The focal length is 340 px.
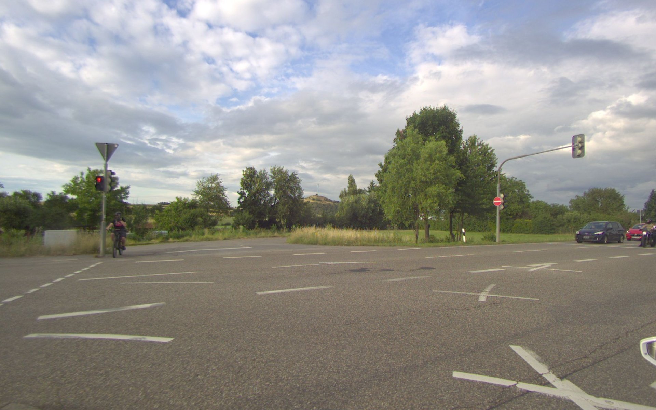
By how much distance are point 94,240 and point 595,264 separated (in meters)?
19.2

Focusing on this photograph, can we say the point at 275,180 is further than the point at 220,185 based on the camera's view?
Yes

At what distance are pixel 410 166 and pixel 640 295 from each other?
20.1m

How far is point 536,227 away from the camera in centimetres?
7704

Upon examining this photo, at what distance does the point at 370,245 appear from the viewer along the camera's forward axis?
1834 cm

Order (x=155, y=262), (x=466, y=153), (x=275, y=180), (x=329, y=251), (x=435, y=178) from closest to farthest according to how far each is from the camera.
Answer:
(x=155, y=262) → (x=329, y=251) → (x=435, y=178) → (x=466, y=153) → (x=275, y=180)

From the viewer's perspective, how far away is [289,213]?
7628 centimetres

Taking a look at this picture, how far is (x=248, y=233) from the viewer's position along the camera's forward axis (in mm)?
33331

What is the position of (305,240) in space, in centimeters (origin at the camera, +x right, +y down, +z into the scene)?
(-163, 211, 2236)

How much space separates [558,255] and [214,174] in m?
64.5

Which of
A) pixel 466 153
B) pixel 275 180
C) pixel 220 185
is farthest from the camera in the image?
pixel 275 180

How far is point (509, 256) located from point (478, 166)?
17.4 metres

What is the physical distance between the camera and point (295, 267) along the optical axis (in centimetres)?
1008

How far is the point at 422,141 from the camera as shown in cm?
3048

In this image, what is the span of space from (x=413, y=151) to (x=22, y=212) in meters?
37.5

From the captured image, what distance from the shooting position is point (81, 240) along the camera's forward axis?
46.2 feet

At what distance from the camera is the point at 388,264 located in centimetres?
1062

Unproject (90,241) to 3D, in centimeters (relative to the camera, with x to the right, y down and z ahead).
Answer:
(-1025, 140, 1436)

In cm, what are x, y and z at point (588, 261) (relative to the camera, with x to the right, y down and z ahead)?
(892, 181, 1162)

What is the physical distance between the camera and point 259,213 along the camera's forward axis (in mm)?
73816

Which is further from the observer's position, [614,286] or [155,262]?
[155,262]

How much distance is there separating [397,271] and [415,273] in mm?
522

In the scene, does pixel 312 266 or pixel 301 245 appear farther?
pixel 301 245
